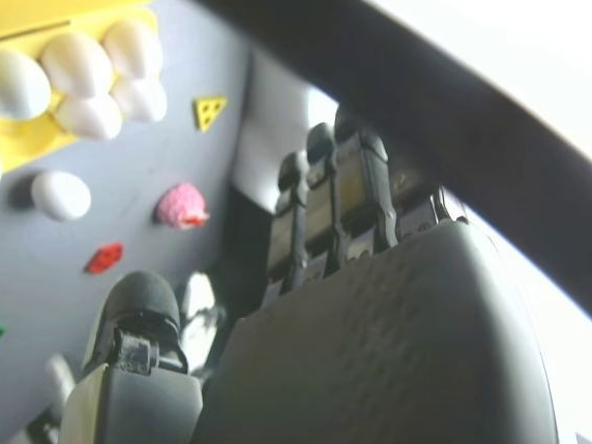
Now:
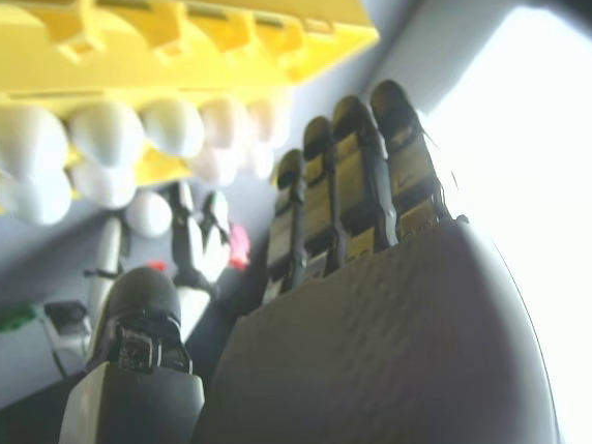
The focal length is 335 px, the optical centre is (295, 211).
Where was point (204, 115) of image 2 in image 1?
[47, 62]
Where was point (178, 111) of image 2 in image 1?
[3, 64]
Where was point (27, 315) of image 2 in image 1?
out of view
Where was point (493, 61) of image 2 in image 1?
out of view
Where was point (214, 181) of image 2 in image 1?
[102, 138]
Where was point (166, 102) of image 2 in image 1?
out of view
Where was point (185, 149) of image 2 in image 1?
[31, 106]
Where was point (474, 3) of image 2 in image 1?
out of view
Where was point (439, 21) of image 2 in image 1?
out of view
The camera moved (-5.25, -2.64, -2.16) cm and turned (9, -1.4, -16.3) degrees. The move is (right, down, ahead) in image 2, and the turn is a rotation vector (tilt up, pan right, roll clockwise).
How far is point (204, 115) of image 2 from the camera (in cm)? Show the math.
Match in image 1: (47, 62)
Lens distortion: small
Corrected for the turn = (47, 62) rotated by (-9, 1.4, 16.3) degrees = (115, 67)
Shift in x = 115 − 204 = -89 px
Pixels from centre = 115 − 295 = -180 px
Depth = (focal length × move right − pixels from centre × move ahead) / shift = (335 × (-5.25) − (-180) × (-2.16)) / (-89) = (-1758.75 − 388.8) / (-89) = -2147.55 / (-89) = 24.1 cm
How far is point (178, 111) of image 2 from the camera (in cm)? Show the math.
Match in image 1: (3, 64)
Lens distortion: small
Corrected for the turn = (3, 64) rotated by (-9, 1.4, 16.3) degrees = (77, 58)
Shift in x = 77 − 178 = -101 px
Pixels from centre = 77 − 295 = -218 px
Depth = (focal length × move right − pixels from centre × move ahead) / shift = (335 × (-5.25) − (-218) × (-2.16)) / (-101) = (-1758.75 − 470.88) / (-101) = -2229.63 / (-101) = 22.1 cm
